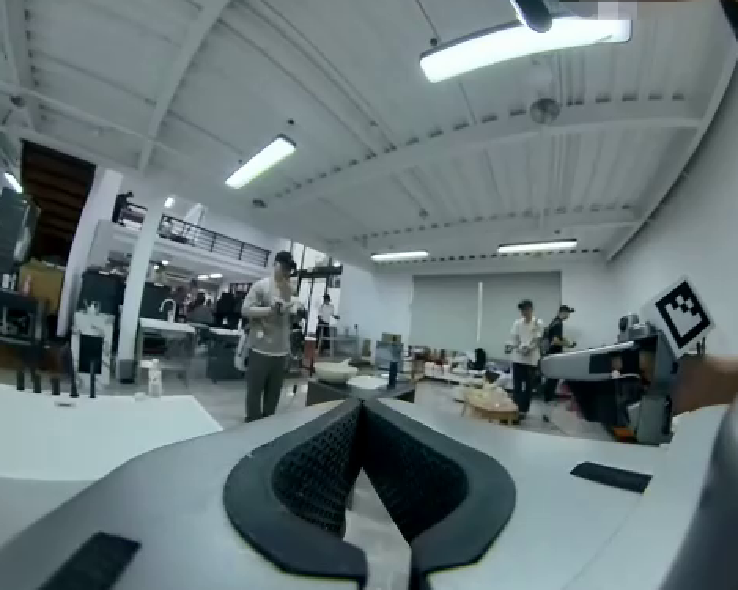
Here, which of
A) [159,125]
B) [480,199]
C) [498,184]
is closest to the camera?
[159,125]

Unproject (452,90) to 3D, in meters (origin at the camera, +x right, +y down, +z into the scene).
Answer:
(0.654, -1.530, 1.400)

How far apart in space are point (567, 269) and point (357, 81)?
16.786 feet

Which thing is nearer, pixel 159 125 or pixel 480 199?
pixel 159 125

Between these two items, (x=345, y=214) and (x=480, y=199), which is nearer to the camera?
(x=480, y=199)

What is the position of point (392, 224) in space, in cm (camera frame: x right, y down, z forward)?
(42.2, -124.2, 406.3)

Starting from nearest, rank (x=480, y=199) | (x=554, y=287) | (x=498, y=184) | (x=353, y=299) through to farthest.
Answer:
1. (x=498, y=184)
2. (x=480, y=199)
3. (x=554, y=287)
4. (x=353, y=299)

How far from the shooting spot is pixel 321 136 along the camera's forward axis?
2.042 meters

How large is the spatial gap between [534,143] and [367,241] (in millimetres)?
3487

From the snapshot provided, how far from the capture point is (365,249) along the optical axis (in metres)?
4.876

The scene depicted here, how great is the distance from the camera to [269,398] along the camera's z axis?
2.048 meters

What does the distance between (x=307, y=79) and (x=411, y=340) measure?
5654 mm

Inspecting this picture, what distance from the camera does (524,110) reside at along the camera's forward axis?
4.691ft

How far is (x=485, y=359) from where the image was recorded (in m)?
5.039

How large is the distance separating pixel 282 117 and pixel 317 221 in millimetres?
2421

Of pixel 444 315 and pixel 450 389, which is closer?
pixel 450 389

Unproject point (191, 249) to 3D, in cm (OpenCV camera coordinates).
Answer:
(-571.8, -142.5, 644.2)

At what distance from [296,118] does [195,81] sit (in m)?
0.961

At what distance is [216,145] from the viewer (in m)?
2.099

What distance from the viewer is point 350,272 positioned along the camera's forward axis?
6.581 m

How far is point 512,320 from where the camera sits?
4873 millimetres

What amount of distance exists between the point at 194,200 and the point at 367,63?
3104mm

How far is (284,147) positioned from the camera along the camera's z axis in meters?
1.778
